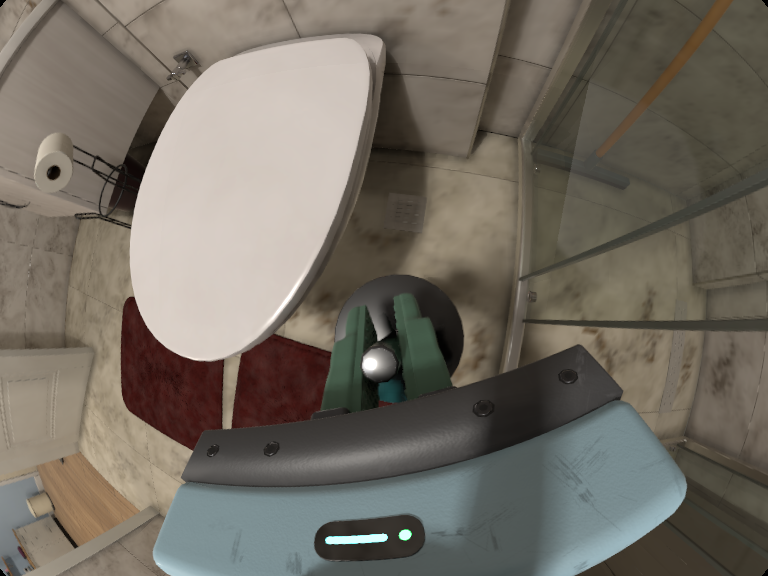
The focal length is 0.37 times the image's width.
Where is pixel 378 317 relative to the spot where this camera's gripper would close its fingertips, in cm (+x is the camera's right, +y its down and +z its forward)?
(-0.4, 0.5, 3.8)

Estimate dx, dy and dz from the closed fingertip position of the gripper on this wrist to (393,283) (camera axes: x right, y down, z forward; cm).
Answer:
(0.6, -1.8, 3.8)

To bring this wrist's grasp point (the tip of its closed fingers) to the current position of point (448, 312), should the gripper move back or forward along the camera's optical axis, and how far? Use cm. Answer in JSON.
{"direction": "forward", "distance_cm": 3.2}

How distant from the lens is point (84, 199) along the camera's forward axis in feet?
1.412

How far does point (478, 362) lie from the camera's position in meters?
0.666

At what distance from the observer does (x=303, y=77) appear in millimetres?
295

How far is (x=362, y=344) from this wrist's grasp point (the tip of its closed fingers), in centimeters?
3.9

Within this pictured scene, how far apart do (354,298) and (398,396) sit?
0.073 m

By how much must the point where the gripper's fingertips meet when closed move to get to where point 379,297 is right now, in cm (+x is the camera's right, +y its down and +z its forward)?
(-0.4, -0.9, 3.9)

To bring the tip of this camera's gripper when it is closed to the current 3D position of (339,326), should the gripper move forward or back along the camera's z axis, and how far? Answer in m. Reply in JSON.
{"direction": "forward", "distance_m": 0.040}

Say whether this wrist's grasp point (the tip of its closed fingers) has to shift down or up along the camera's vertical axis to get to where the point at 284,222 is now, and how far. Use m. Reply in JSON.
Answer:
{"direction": "up", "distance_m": 0.082}

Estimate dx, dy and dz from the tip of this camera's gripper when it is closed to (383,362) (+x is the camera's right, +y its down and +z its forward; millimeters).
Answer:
(-1, 10, -58)

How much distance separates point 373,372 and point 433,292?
0.338 ft

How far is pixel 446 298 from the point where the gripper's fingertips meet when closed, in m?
0.053

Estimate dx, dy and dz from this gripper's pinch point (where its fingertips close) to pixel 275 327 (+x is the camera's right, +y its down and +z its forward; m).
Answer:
(-0.113, 0.026, 0.130)

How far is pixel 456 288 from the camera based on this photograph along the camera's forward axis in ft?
2.262

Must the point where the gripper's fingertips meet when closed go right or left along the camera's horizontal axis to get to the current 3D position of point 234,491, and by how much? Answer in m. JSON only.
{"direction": "left", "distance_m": 0.034}

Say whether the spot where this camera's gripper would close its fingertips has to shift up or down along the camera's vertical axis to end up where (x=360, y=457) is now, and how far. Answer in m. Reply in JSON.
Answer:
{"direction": "down", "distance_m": 0.020}

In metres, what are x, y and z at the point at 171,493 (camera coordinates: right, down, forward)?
(-0.879, 0.850, 0.732)
